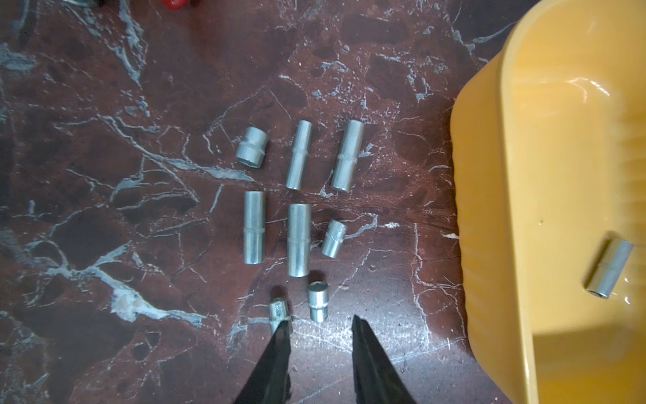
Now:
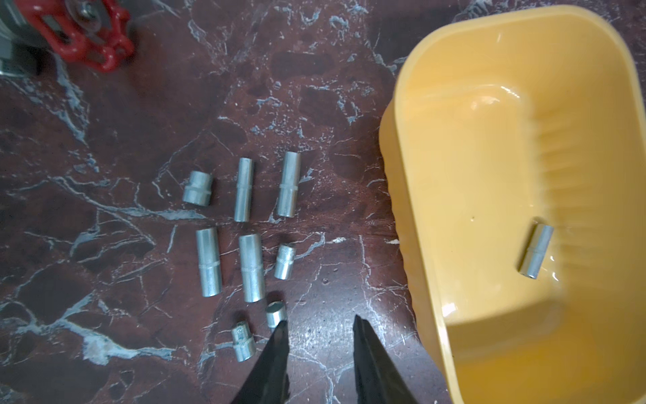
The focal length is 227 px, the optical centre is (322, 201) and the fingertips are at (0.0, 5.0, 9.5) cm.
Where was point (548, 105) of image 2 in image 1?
[640, 107]
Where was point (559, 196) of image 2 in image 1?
[640, 210]
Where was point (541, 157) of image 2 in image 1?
[626, 165]
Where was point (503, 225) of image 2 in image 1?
[573, 234]
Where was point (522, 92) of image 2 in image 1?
[613, 89]
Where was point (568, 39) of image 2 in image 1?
out of view
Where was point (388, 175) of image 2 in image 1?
[456, 161]
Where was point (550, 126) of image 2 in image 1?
[640, 131]
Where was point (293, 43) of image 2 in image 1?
[367, 7]
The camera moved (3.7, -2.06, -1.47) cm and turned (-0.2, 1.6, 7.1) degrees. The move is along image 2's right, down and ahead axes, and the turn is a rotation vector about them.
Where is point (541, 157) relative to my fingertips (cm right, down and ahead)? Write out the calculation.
Same point in image 1: (626, 165)
Lens distortion: small
Corrected for the turn = (626, 165) rotated by (0.2, -1.6, -7.1) degrees = (603, 130)
Parallax in x = 603 - 541 = 62 px
Pixels from centre = 603 - 322 = 281 px
Depth = (focal length × move right - pixels from centre × move ahead) / parallax = (227 × 3.7 - 281 × (-1.47)) / 62 = (839.9 - (-413.07)) / 62 = 1252.97 / 62 = 20.2 cm
Right of the camera ≈ 19.5 cm
Down from the camera ≈ -3.7 cm
From the fingertips = (right, down, depth) - fingertips = (19.5, -3.7, 20.2) - (0.0, 5.0, 9.5) = (19.5, -8.7, 10.7) cm
Would the fingertips close on that exact spot? no
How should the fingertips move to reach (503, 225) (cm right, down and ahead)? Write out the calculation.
Same point in image 1: (573, 234)
Lens distortion: small
Corrected for the turn = (573, 234) rotated by (0.2, -1.6, -7.1) degrees = (561, 202)
Parallax in x = 561 - 503 = 58 px
Pixels from centre = 561 - 322 = 239 px
Depth = (focal length × move right - pixels from centre × move ahead) / parallax = (227 × 3.7 - 239 × (-1.47)) / 58 = (839.9 - (-351.33)) / 58 = 1191.23 / 58 = 20.5 cm
Right of the camera ≈ 16.4 cm
Down from the camera ≈ 2.0 cm
From the fingertips = (right, down, depth) - fingertips = (16.4, 2.0, 20.5) - (0.0, 5.0, 9.5) = (16.4, -3.0, 11.0) cm
Would the fingertips close on that exact spot? no
